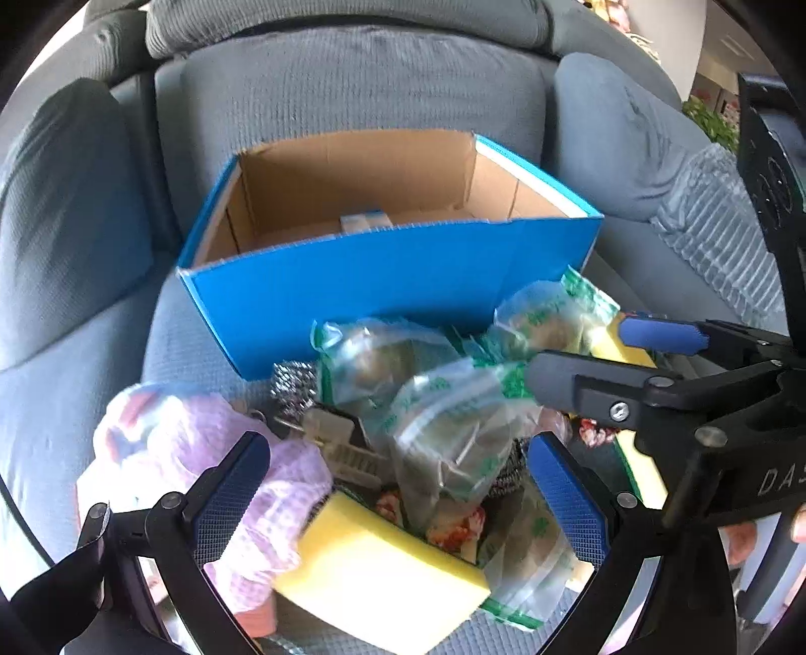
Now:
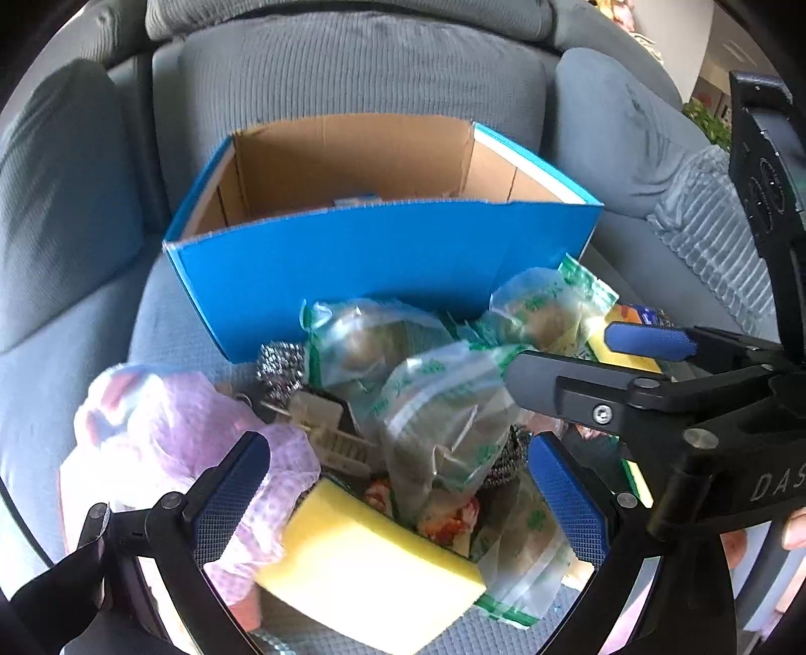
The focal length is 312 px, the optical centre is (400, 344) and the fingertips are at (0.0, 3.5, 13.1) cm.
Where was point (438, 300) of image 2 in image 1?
[443, 316]
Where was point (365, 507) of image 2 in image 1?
[376, 517]
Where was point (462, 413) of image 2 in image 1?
[466, 429]
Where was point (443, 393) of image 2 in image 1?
[448, 410]
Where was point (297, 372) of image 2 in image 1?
[310, 390]
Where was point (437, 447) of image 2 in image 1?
[443, 460]
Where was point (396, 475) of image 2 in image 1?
[405, 486]
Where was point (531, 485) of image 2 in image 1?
[535, 493]
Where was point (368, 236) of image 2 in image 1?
[374, 260]
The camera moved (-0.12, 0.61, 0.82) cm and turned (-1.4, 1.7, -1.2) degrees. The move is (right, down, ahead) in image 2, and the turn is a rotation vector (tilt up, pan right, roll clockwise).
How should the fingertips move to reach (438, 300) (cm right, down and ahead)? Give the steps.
Match in image 1: (443, 316)
Lens distortion: small
With the camera's turn undone = (443, 316) rotated by (1.4, -1.7, 1.2) degrees = (434, 309)
Disparity in y = 309 - 300 = 9 px, too small to triangulate
Depth by eye ≈ 22.9 cm
Right of the camera = (x - centre x) · depth / focal length = (438 - 400) · 22.9 / 312 = 2.8 cm
Down from the camera = (y - centre y) · depth / focal length = (300 - 344) · 22.9 / 312 = -3.2 cm
From the fingertips = (right, down, depth) - fingertips = (2.8, -3.2, 22.9) - (0.0, 3.5, 13.1) = (2.8, -6.7, 9.8) cm
Is that point where the fingertips would close? no
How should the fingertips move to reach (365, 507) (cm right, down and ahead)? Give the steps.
Match in image 1: (376, 517)
Lens distortion: too large to triangulate
Depth by eye ≈ 11.2 cm
Right of the camera ≈ -1.4 cm
Down from the camera ≈ 6.5 cm
From the fingertips = (right, down, depth) - fingertips = (-1.4, 6.5, 11.2) - (0.0, 3.5, 13.1) = (-1.4, 3.0, -1.9) cm
Is that point where the fingertips would close? no
